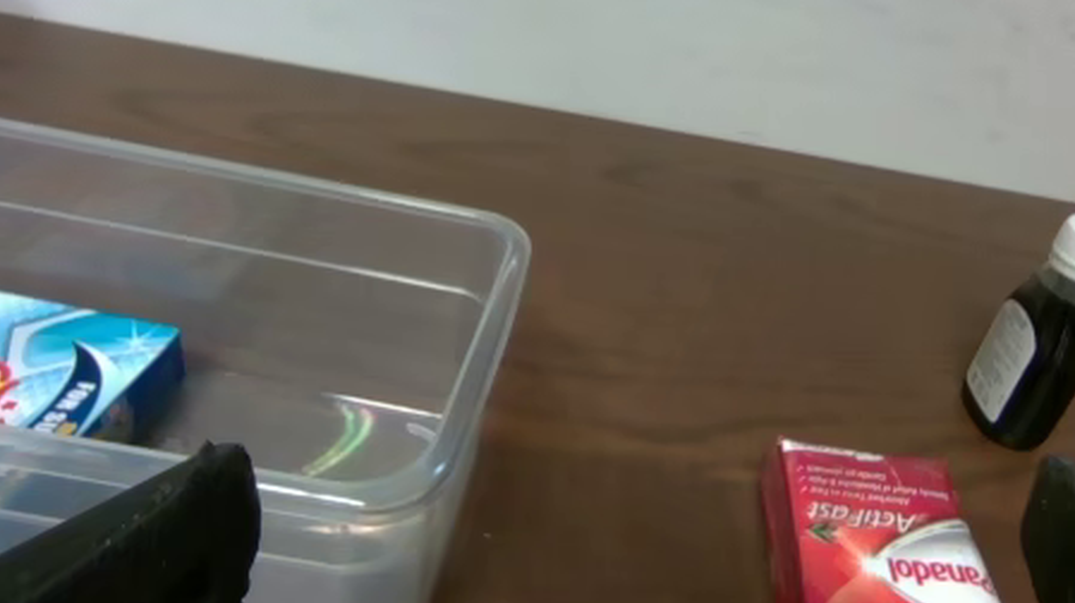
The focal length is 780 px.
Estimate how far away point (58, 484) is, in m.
0.170
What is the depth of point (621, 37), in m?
0.578
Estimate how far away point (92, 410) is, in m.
0.255
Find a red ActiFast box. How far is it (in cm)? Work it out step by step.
Position in the image: (882, 587)
Edges: (772, 551), (978, 551)
Apparent size = 978 - 772 = 206 px
Real size: about 6.9 cm
Depth = focal length * real size / apparent size = 780 * 6.9 / 206 = 26.1 cm
